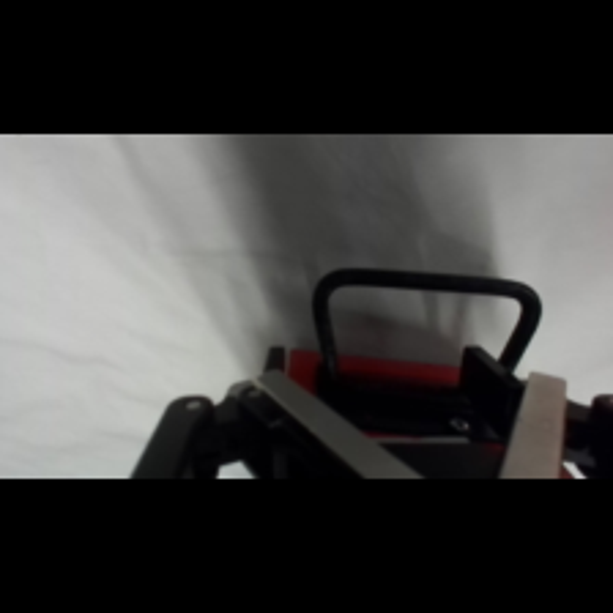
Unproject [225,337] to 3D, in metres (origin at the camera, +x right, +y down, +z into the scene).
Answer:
(-0.050, 0.017, 0.202)

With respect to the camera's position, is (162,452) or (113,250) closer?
(162,452)

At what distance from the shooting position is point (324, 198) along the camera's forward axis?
0.553 ft

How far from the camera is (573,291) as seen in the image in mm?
187

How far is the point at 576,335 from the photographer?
198 mm

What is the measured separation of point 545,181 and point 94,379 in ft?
0.930

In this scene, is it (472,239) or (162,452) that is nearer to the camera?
(162,452)

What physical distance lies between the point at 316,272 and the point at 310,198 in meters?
0.039

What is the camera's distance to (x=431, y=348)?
0.668 feet

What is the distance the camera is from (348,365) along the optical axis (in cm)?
17.9

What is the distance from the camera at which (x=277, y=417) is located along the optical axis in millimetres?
96

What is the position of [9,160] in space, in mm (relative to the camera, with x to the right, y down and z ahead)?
(-148, -75, 164)

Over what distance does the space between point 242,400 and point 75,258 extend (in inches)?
5.77

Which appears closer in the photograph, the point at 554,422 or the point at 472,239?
the point at 554,422

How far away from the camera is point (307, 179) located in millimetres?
165

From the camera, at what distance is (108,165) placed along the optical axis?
0.164 meters

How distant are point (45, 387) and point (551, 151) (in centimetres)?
32.3

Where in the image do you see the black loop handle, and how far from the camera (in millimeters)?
(425, 318), 196 millimeters
